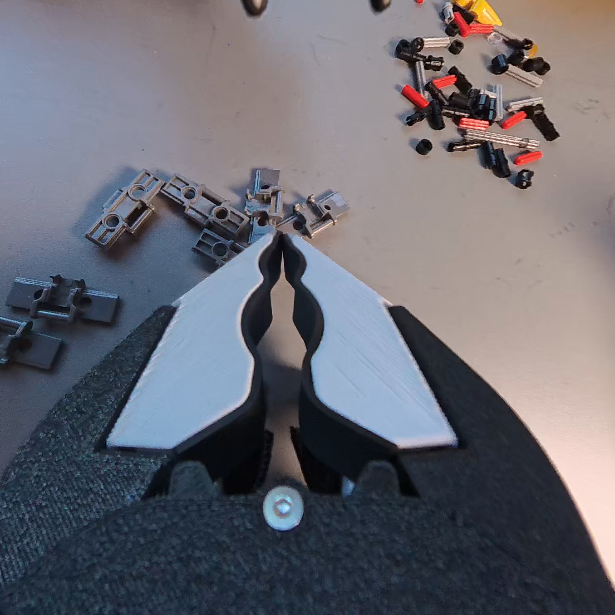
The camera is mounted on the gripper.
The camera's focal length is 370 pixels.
What's the depth of the grey table at (88, 80) in this frame (inches)? The estimated depth of the grey table at (88, 80) from the camera is 6 inches.
How far apart are point (439, 172) and the grey table at (88, 80) in real space, point to point (inches)? Going straight from point (439, 172) to the grey table at (88, 80) covers 7 inches.
Would you say point (358, 466) is behind point (12, 204), depth-wise, from the camera's view? Return a boolean. false
For the log: distance between point (606, 307) and point (358, 466) (inches)? In the real scene, point (606, 307) and point (358, 466) are separated by 7 inches, point to point.
Guess how far point (358, 287) is from the lens. (Unit: inches) In camera coordinates, point (358, 287) has a depth of 4 inches.
